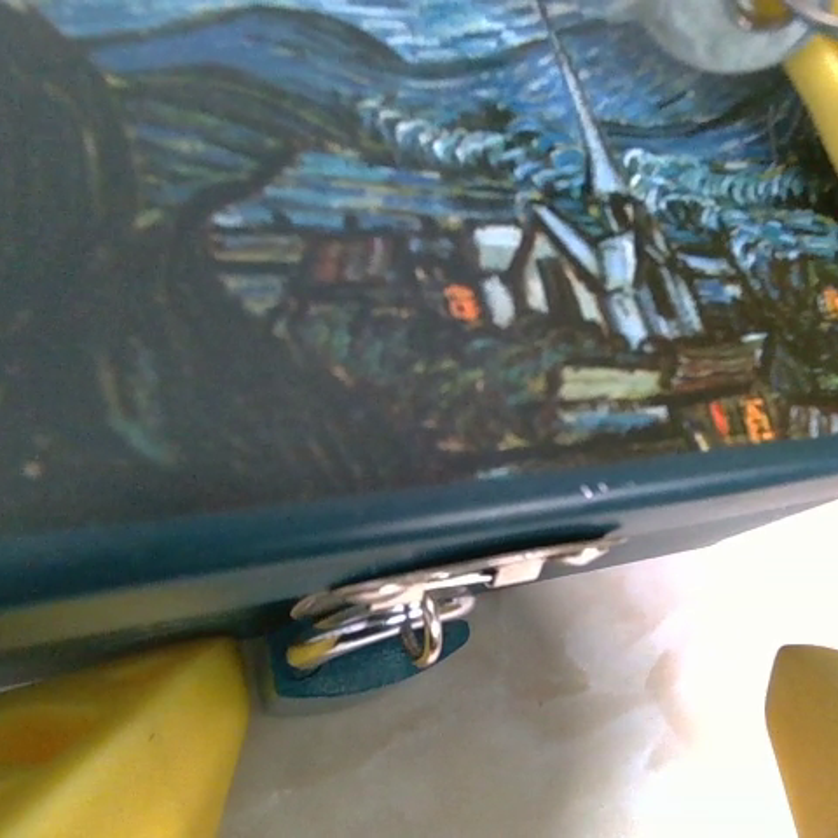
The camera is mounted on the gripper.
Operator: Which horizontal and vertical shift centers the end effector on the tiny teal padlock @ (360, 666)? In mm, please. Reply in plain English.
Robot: Jog 19 mm to the left and 5 mm up.
